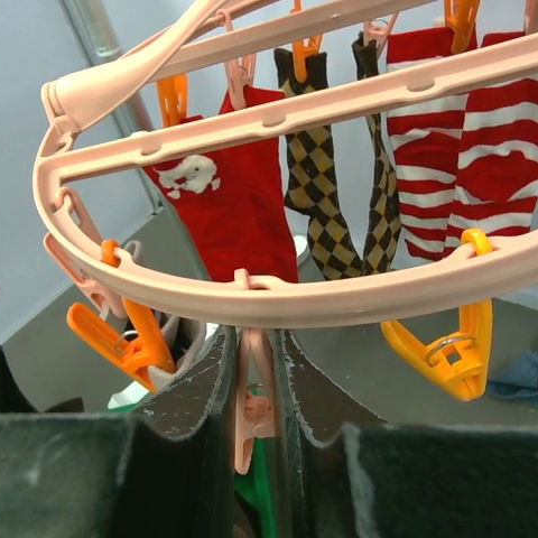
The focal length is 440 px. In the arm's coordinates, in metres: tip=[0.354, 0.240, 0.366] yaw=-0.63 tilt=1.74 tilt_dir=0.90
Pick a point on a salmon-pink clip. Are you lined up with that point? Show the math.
Salmon-pink clip: at (256, 350)
Spot straight below the gripper: (259, 332)
Offset right in the picture ≈ 0.002 m
Offset up in the picture ≈ -0.022 m
Picture right, in the arm's axes = (cos(yaw), sin(yaw)) = (cos(-0.63), sin(-0.63)) = (0.808, -0.589)
Picture up, in the arm's axes = (-sin(yaw), cos(yaw)) = (0.589, 0.808)
Move = offset right × picture right + offset up × picture up = 0.002 × (0.808, -0.589) + (-0.022) × (0.589, 0.808) = (-0.011, -0.019) m
Goal = tip + move = (0.354, 0.240) + (-0.011, -0.019) = (0.343, 0.221) m
Length of the move = √((-0.011)² + (-0.019)²) = 0.022 m
Lined up (within 0.02 m)? 0.022 ≥ 0.02, so no
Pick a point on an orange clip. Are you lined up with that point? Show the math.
Orange clip: at (139, 353)
Spot straight below the gripper: (259, 332)
Offset right in the picture ≈ -0.060 m
Offset up in the picture ≈ 0.024 m (measured parallel to the ground, though from here the point appears below the landing spot)
Picture right, in the arm's axes = (cos(yaw), sin(yaw)) = (cos(-0.63), sin(-0.63)) = (0.808, -0.589)
Picture up, in the arm's axes = (-sin(yaw), cos(yaw)) = (0.589, 0.808)
Move = offset right × picture right + offset up × picture up = -0.060 × (0.808, -0.589) + 0.024 × (0.589, 0.808) = (-0.034, 0.055) m
Goal = tip + move = (0.354, 0.240) + (-0.034, 0.055) = (0.320, 0.295) m
Length of the move = √((-0.034)² + 0.055²) = 0.065 m
Lined up (within 0.02 m)? 0.065 ≥ 0.02, so no
